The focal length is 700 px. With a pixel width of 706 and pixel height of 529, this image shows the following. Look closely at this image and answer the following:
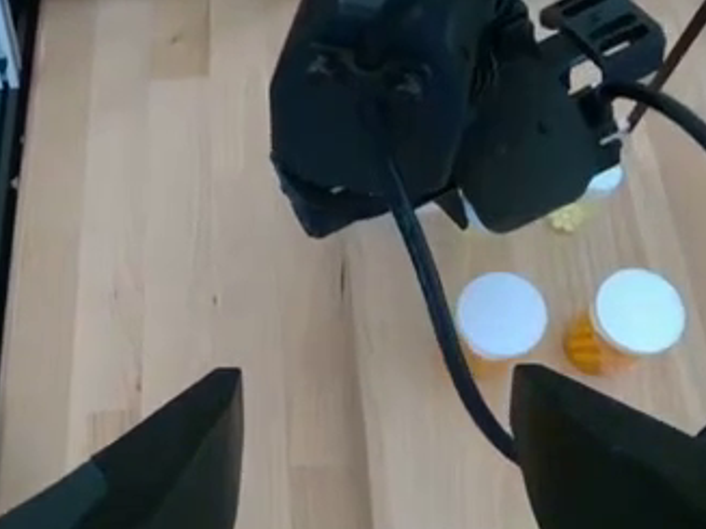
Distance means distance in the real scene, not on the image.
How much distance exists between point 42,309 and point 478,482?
0.310 metres

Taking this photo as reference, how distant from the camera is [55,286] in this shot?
18.87 inches

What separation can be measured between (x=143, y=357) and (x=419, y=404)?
0.187 metres

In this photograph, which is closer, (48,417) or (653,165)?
(48,417)

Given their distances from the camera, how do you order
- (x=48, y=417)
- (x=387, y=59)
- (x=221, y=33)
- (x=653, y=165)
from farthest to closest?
(x=221, y=33)
(x=653, y=165)
(x=48, y=417)
(x=387, y=59)

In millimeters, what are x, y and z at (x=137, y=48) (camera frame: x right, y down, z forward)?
(-176, -175, 560)

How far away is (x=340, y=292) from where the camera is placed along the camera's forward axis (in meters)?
0.482

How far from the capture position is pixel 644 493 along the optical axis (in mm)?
72

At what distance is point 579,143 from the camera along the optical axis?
0.265m

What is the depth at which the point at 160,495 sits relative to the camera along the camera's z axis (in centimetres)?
6.6

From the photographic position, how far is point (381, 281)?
0.438 m

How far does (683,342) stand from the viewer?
472mm

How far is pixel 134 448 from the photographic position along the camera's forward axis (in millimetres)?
74

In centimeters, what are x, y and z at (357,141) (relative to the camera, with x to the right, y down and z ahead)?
(0.1, -3.8, 21.7)

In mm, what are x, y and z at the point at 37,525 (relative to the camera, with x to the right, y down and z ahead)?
(-27, 22, 58)

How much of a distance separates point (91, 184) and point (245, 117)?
12.6 centimetres

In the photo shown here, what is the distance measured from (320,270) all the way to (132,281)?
131 millimetres

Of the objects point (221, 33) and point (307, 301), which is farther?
point (221, 33)

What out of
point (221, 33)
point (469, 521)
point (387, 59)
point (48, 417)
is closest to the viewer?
point (387, 59)

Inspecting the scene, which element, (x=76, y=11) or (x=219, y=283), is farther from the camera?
(x=76, y=11)

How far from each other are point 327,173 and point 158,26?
0.405m

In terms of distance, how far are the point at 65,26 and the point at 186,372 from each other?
0.318 metres

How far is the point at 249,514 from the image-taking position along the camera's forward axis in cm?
42.2
